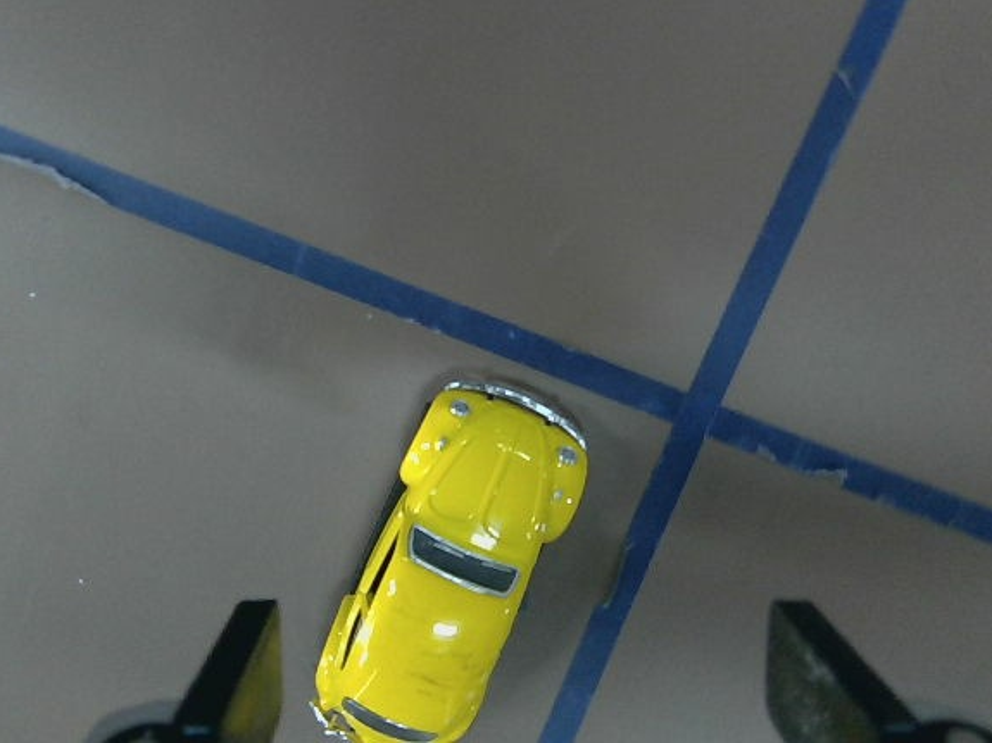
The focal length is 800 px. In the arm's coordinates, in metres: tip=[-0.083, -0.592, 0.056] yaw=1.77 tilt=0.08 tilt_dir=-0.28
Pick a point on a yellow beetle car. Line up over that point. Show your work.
Yellow beetle car: at (492, 471)
Spot straight below the gripper: (513, 543)
Offset right in the picture: about -0.006 m
Offset up in the picture: about 0.016 m
Picture right, in the arm's axes = (cos(yaw), sin(yaw)) = (cos(1.77), sin(1.77)) = (-0.198, 0.980)
Picture up, in the arm's axes = (-sin(yaw), cos(yaw)) = (-0.980, -0.198)
Move = offset right * picture right + offset up * picture up = -0.006 * (-0.198, 0.980) + 0.016 * (-0.980, -0.198) = (-0.014, -0.009) m
Target = tip + move = (-0.083, -0.592) + (-0.014, -0.009) = (-0.097, -0.601) m
Length of the move = sqrt((-0.014)^2 + (-0.009)^2) = 0.017 m
Lined up to begin with (within 0.02 m)? 0.017 < 0.02, so yes
